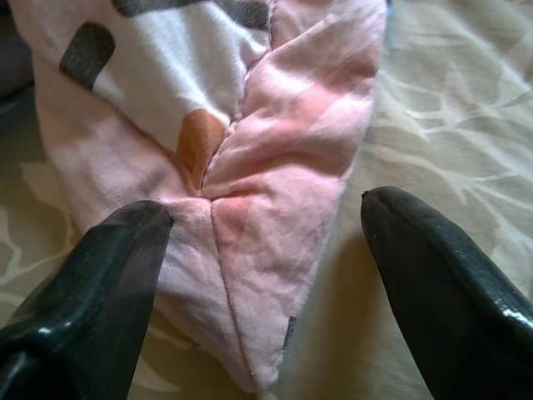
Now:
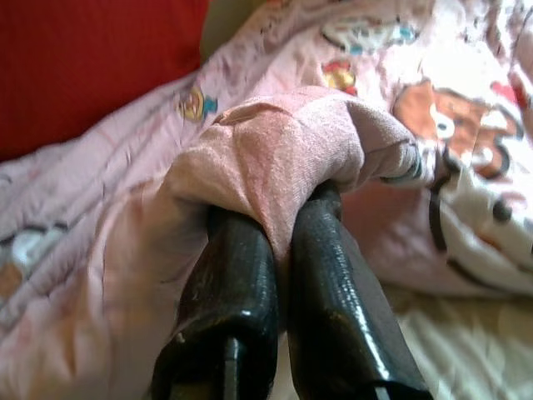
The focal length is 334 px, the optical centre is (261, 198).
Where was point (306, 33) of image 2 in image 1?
out of view
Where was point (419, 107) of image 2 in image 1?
out of view
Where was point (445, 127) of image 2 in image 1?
out of view
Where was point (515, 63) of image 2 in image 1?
out of view
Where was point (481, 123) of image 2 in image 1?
out of view
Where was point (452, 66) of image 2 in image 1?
out of view
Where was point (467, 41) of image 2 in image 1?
out of view
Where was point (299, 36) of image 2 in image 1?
out of view
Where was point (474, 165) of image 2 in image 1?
out of view
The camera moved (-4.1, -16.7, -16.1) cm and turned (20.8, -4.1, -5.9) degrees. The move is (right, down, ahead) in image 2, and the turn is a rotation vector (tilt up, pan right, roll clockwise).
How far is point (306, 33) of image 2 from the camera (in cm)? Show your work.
Match in image 1: out of view, so can't triangulate
Depth by eye ≈ 75.2 cm
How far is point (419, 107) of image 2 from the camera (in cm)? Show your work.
Match in image 1: out of view, so can't triangulate
Depth by eye ≈ 53.4 cm
